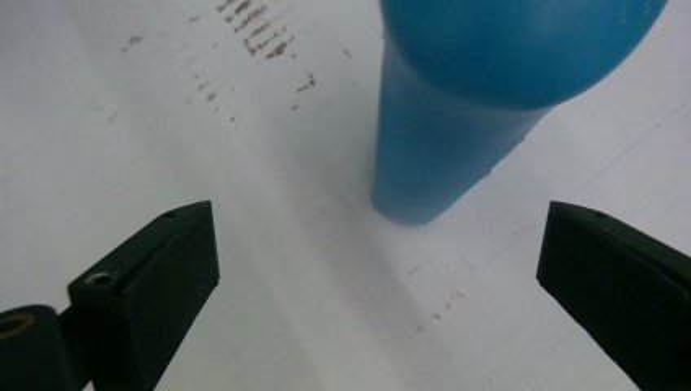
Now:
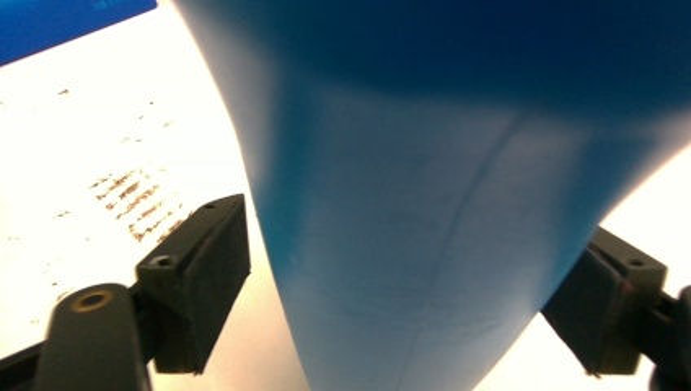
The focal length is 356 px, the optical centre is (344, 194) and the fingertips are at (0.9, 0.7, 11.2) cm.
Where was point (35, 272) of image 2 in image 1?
[181, 65]
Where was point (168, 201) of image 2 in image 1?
[274, 23]
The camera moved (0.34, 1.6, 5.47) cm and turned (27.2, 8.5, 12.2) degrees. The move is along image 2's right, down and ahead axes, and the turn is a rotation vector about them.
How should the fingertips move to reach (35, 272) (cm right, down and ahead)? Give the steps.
Same point in image 1: (181, 65)
Lens distortion: small
Corrected for the turn = (181, 65) rotated by (-27.2, -8.5, -12.2) degrees = (111, 280)
Parallax in x = 111 − 35 = 76 px
Pixels from centre = 111 − 344 = -233 px
Depth = (focal length × move right − pixels from centre × move ahead) / parallax = (356 × 0.34 − (-233) × 5.47) / 76 = (121.04 − (-1274.51)) / 76 = 1395.55 / 76 = 18.4 cm
Right of the camera ≈ -16.2 cm
Down from the camera ≈ 4.1 cm
Offset = (right, down, depth) − fingertips = (-16.2, 4.1, 18.4) − (0.9, 0.7, 11.2) = (-17.1, 3.4, 7.2) cm
Between the fingers? no
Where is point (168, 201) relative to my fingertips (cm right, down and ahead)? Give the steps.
Same point in image 1: (274, 23)
Lens distortion: small
Corrected for the turn = (274, 23) rotated by (-27.2, -8.5, -12.2) degrees = (210, 222)
Parallax in x = 210 − 168 = 42 px
Pixels from centre = 210 − 344 = -134 px
Depth = (focal length × move right − pixels from centre × move ahead) / parallax = (356 × 0.34 − (-134) × 5.47) / 42 = (121.04 − (-732.98)) / 42 = 854.02 / 42 = 20.3 cm
Right of the camera = (x − centre x) × depth / focal length = (168 − 344) × 20.3 / 356 = -10.0 cm
Down from the camera = (y − centre y) × depth / focal length = (201 − 194) × 20.3 / 356 = 0.4 cm
Offset = (right, down, depth) − fingertips = (-10.0, 0.4, 20.3) − (0.9, 0.7, 11.2) = (-10.9, -0.3, 9.1) cm
Between the fingers? no
